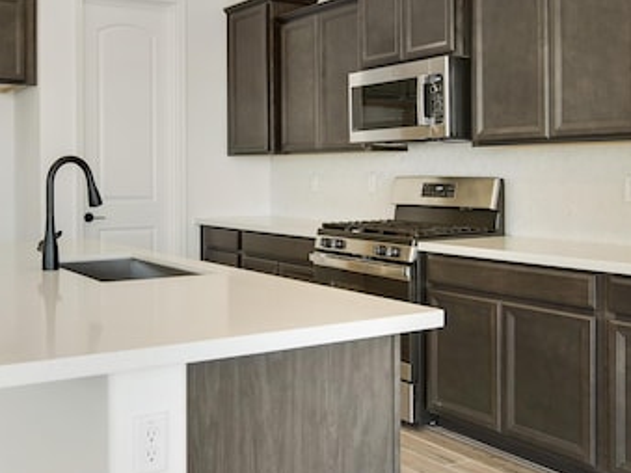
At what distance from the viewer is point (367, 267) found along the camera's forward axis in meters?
3.91

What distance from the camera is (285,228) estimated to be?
4.87 meters

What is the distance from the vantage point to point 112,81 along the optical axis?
16.9 ft

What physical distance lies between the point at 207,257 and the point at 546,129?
2.73 meters

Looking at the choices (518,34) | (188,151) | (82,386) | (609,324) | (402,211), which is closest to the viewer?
(82,386)

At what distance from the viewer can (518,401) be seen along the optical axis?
3384mm

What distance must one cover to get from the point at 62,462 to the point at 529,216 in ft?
9.21

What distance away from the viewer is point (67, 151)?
16.0ft

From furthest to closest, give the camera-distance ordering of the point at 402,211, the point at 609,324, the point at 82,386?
the point at 402,211 > the point at 609,324 > the point at 82,386

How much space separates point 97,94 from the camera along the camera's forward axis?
5.08m

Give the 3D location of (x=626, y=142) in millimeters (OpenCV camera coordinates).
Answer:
(1235, -385, 3372)

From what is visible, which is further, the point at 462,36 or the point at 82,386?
the point at 462,36

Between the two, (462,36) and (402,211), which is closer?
(462,36)

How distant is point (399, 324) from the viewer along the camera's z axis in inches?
70.9

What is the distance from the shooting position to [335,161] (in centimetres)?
523

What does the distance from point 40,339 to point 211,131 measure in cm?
427

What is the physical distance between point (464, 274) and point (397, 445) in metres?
1.66

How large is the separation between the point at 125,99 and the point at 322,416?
12.6ft

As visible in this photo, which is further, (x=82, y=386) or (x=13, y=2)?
(x=13, y=2)

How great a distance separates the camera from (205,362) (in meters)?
1.62

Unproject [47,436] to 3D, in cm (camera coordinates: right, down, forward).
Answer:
(-62, 46, 179)

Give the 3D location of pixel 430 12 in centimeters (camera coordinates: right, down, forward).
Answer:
(55, -108, 386)

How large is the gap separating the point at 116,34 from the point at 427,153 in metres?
2.24
